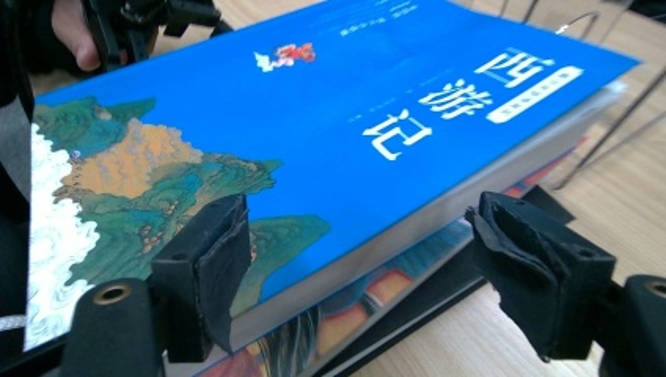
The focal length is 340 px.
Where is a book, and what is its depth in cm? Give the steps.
Position in the image: (351, 112)
Opposite edges: (31, 258), (630, 59)
Span in pixels = √((630 - 31)² + (258 - 59)²) = 631 px
Physical span ≈ 29.5 cm
Distance from the camera = focal length × physical span / span in pixels = 340 × 29.5 / 631 = 15.9 cm
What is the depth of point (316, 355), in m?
0.130
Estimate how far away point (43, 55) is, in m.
0.315
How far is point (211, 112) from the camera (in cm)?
17.9
